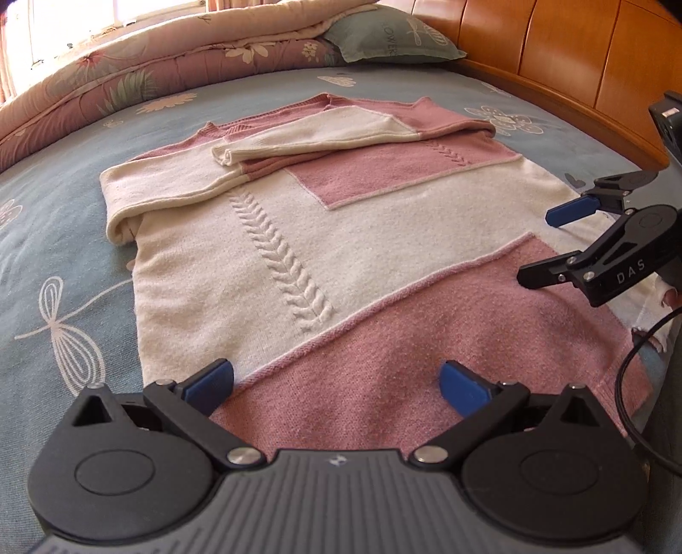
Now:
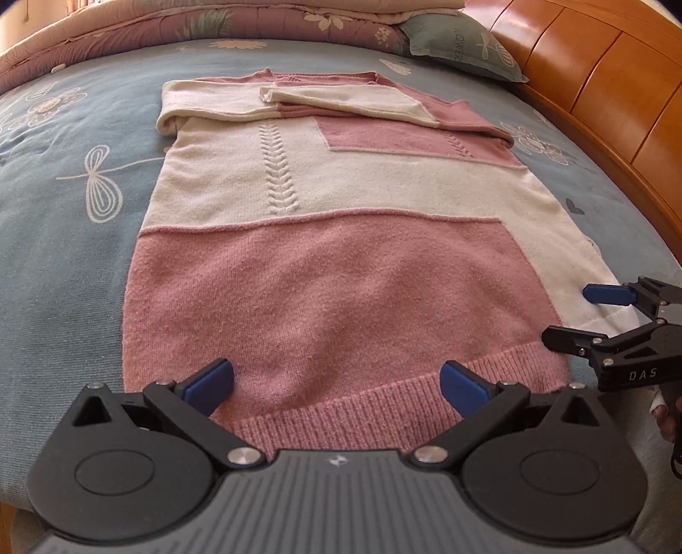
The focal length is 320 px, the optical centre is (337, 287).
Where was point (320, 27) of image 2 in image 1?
[245, 61]
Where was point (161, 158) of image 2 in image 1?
[127, 281]
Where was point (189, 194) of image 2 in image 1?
[185, 332]
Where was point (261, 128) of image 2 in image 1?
[233, 203]
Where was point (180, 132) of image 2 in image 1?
[139, 239]
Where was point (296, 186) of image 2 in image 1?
[315, 277]
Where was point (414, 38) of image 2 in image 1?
[344, 44]
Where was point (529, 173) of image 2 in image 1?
[526, 160]
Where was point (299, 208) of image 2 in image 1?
[335, 312]
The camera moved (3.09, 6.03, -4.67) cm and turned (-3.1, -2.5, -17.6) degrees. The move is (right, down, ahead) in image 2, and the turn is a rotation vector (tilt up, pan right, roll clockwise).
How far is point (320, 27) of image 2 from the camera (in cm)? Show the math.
In image 1: (245, 61)
Lens distortion: too large to triangulate
Estimated depth: about 69.8 cm
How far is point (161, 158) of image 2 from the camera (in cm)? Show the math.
In image 1: (127, 281)
Lens distortion: too large to triangulate
Estimated depth: about 24.3 cm
